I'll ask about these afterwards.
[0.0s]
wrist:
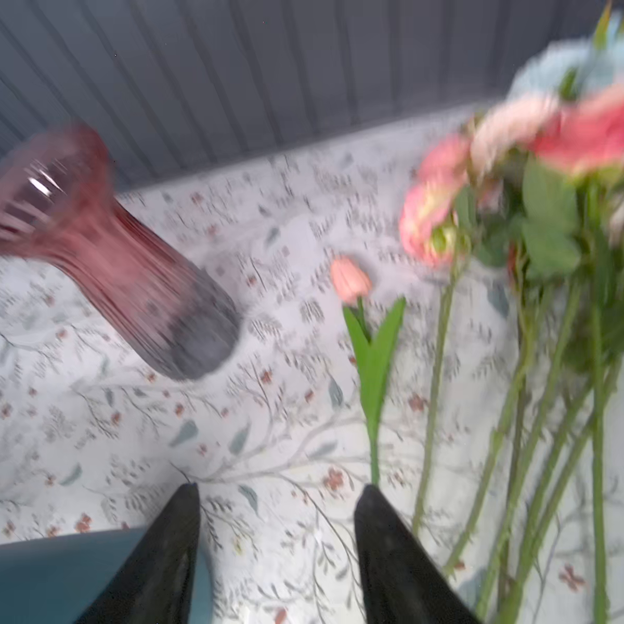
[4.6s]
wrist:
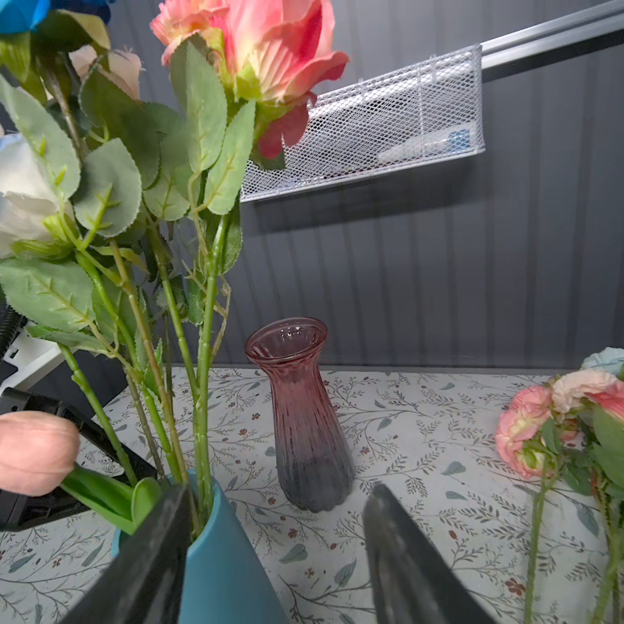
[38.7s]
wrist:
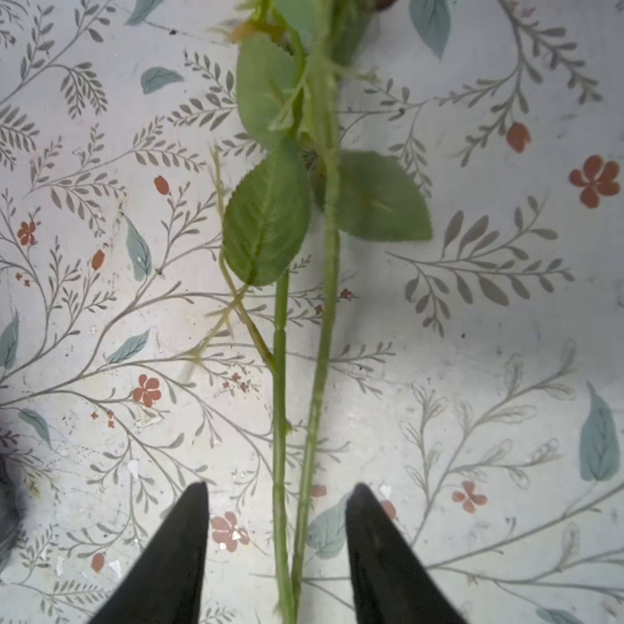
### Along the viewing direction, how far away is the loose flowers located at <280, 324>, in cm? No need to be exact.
Approx. 16 centimeters

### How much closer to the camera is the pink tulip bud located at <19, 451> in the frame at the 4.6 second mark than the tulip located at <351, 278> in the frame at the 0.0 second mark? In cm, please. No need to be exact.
15 centimeters

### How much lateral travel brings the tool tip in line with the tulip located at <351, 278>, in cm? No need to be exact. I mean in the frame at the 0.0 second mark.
Right 7 centimeters

